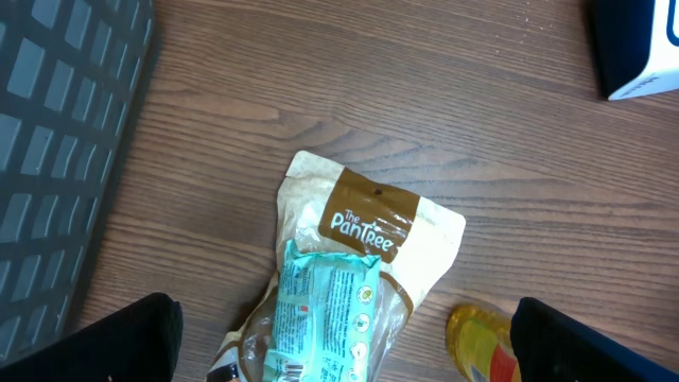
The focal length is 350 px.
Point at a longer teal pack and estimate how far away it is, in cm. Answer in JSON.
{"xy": [324, 309], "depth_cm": 24.1}
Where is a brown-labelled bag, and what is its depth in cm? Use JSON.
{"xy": [366, 227], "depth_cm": 26.9}
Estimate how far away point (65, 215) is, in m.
0.216
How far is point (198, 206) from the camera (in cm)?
29.9
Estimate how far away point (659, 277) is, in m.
0.322
